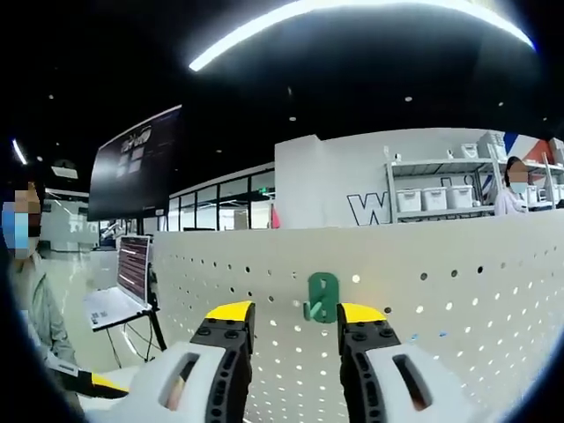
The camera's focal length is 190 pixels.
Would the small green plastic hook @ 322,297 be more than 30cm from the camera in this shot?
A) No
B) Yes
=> A
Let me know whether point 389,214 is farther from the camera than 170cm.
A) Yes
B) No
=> A
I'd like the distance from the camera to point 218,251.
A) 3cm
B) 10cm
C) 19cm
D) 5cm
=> C
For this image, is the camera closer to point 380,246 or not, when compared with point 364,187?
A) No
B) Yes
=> B
